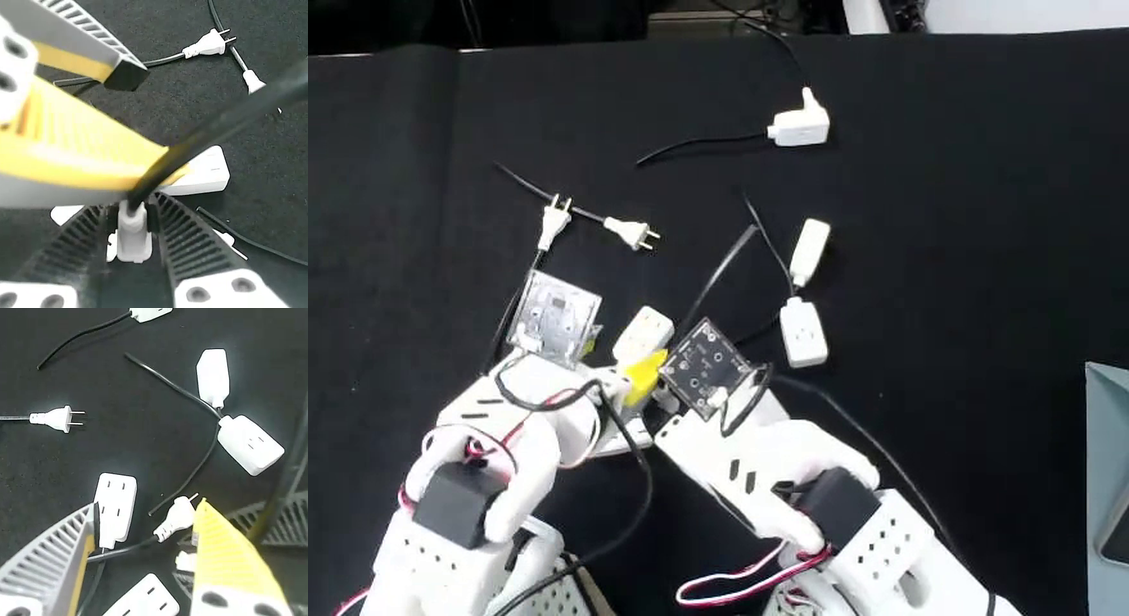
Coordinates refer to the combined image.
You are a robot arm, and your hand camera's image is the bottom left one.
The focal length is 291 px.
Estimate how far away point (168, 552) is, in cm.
22.5
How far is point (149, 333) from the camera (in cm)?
33.6
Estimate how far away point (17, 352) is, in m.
0.324
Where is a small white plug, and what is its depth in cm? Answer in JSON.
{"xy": [174, 520], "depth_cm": 22.1}
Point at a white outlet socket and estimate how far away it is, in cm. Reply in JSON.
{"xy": [115, 506], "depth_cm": 22.1}
